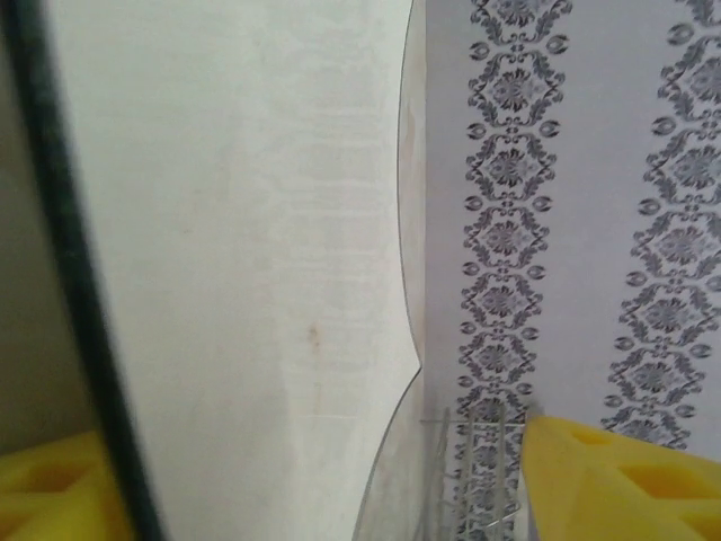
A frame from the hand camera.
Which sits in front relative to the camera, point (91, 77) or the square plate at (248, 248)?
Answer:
I'd say point (91, 77).
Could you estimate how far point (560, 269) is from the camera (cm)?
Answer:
37.7 cm.
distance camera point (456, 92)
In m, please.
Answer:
It's roughly 0.356 m from the lens.
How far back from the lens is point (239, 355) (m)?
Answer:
It's roughly 0.139 m from the lens.
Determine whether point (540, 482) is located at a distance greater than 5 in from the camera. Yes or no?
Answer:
no
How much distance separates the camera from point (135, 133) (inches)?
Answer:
Depth: 3.7 in.
